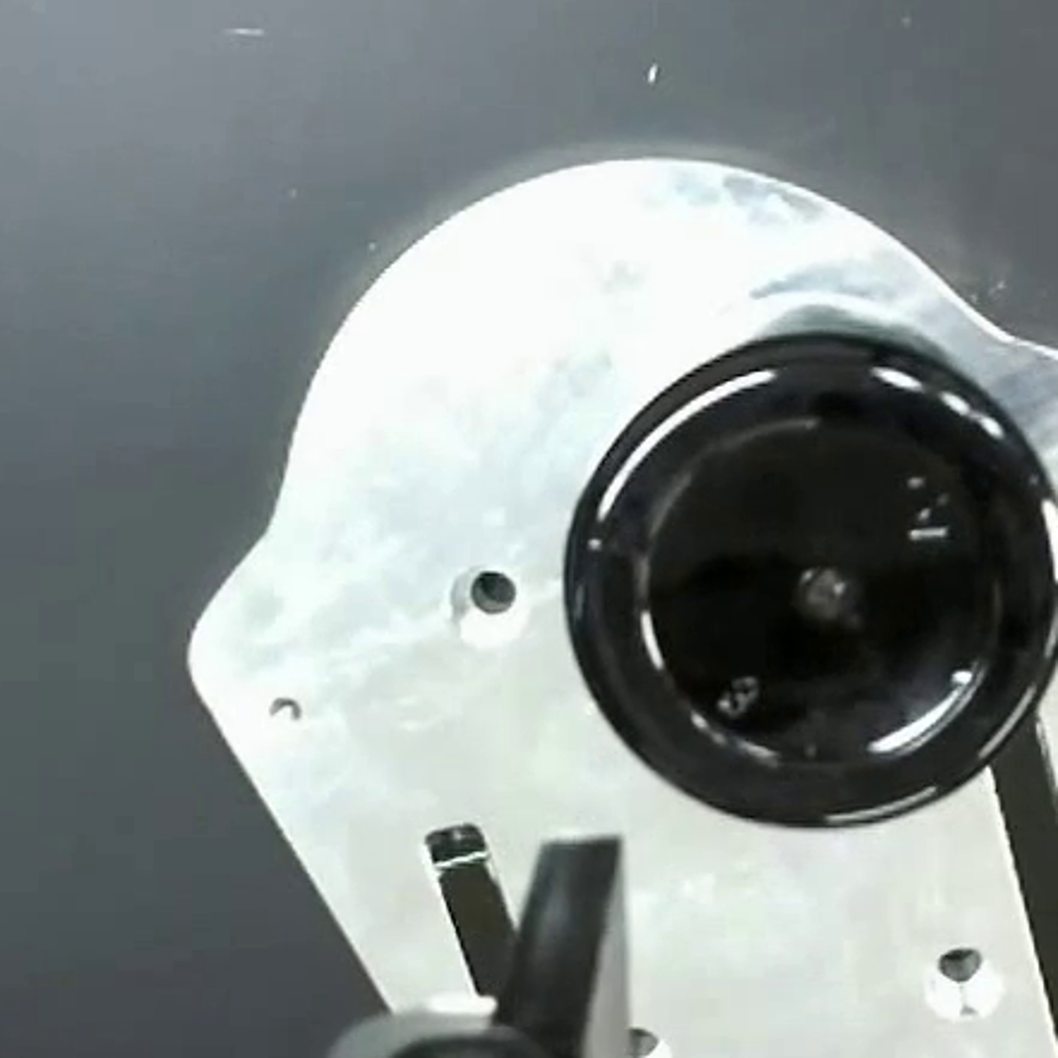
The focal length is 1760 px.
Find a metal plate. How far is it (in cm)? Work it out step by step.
Pixel: (399, 704)
Edge pixels: (648, 1026), (980, 318)
Size in the image = √((980 - 648)² + (1026 - 318)²) = 782 px
Physical size ≈ 16.3 cm
Distance = focal length · physical size / size in the image = 1760 · 16.3 / 782 = 36.7 cm
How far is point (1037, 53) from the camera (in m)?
0.328
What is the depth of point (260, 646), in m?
0.346
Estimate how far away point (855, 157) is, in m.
0.333
